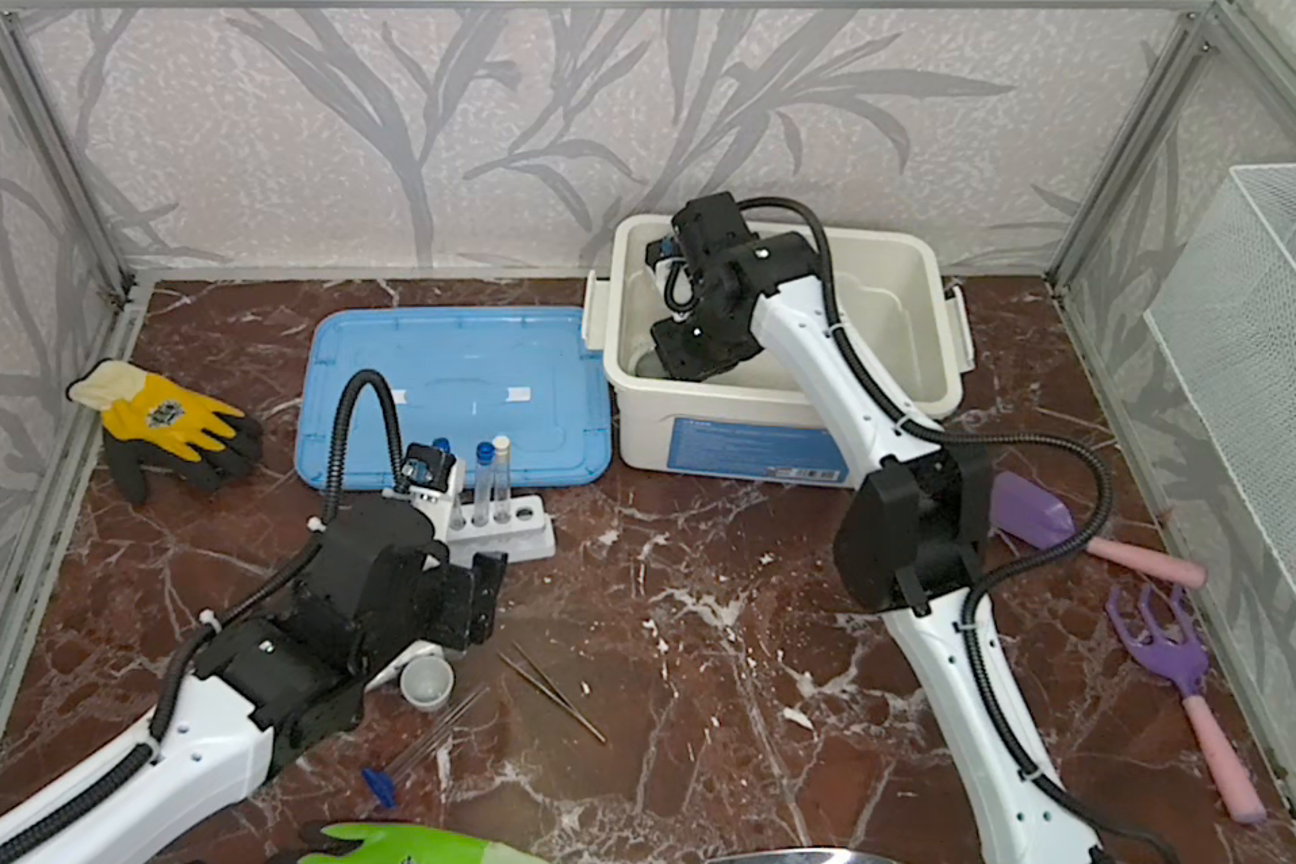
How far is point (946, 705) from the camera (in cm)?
71.4
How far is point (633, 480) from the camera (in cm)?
105.8
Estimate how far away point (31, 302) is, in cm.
111.4
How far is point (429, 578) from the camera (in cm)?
73.0
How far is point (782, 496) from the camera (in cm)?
104.5
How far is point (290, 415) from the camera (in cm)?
111.0
